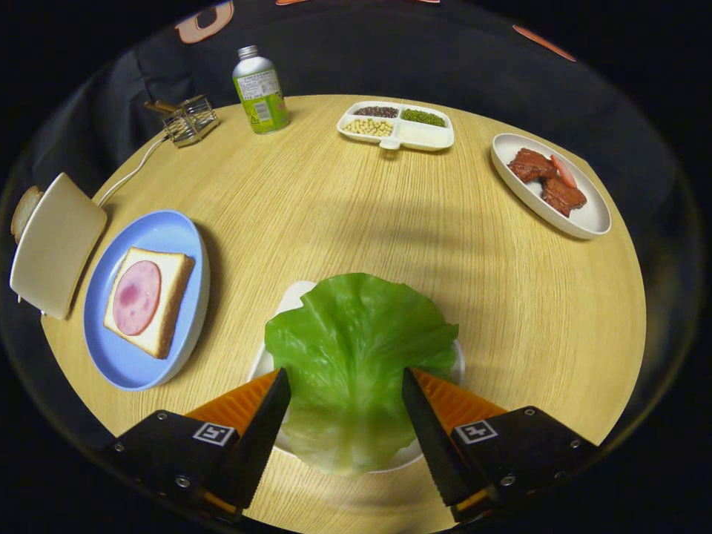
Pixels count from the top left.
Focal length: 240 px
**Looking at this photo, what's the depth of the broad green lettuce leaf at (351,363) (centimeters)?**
12.8 centimeters

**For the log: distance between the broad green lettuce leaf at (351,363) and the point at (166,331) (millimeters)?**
160 millimeters

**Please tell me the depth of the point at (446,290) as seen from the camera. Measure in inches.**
7.1 inches

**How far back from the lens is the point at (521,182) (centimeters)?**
19.1 centimeters

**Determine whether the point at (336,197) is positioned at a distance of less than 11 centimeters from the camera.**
no

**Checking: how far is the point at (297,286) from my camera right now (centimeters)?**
18.3 centimeters

